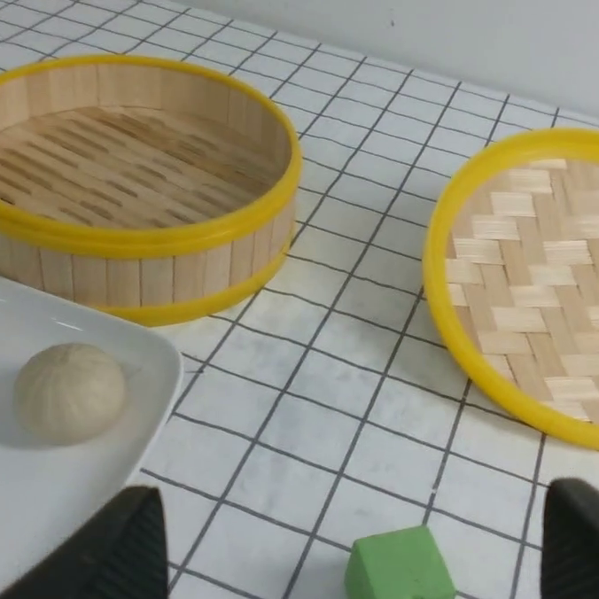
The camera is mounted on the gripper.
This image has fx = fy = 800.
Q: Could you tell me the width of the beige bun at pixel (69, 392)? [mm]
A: Just about 52 mm.
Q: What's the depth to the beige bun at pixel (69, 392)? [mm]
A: It's 381 mm away.
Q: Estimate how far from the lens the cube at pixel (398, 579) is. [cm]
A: 33.3 cm.
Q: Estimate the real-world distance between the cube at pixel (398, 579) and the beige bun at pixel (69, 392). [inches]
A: Around 6.9 in, point to point.
